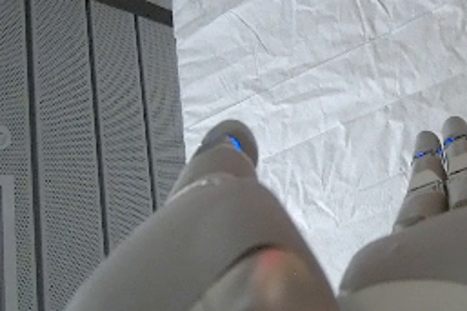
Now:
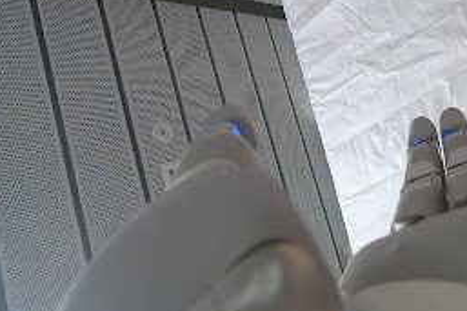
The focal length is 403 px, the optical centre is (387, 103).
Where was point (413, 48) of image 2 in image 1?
[311, 80]
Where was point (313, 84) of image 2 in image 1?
[189, 105]
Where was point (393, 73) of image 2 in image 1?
[283, 106]
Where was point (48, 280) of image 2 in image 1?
out of view
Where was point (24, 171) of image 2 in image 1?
out of view
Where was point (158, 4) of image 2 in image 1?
out of view
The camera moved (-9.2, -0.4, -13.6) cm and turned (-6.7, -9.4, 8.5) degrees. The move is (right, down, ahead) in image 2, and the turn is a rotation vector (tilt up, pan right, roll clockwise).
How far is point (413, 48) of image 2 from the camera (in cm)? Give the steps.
Match in image 1: (311, 80)
Lens distortion: small
Without the rotation = (311, 80) rotated by (6.7, 9.4, -8.5) degrees = (371, 40)
Parallax in x = 371 - 413 = -42 px
Pixels from centre = 371 - 387 = -16 px
Depth = (focal length * move right - pixels from centre * move ahead) / parallax = (403 * (-9.2) - (-16) * (-13.6)) / (-42) = (-3707.6 - 217.6) / (-42) = -3925.2 / (-42) = 93.5 cm
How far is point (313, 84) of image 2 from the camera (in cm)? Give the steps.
Match in image 1: (189, 105)
Lens distortion: small
Without the rotation = (189, 105) rotated by (6.7, 9.4, -8.5) degrees = (264, 82)
Parallax in x = 264 - 313 = -49 px
Pixels from centre = 264 - 387 = -123 px
Depth = (focal length * move right - pixels from centre * move ahead) / parallax = (403 * (-9.2) - (-123) * (-13.6)) / (-49) = (-3707.6 - 1672.8) / (-49) = -5380.4 / (-49) = 109.8 cm
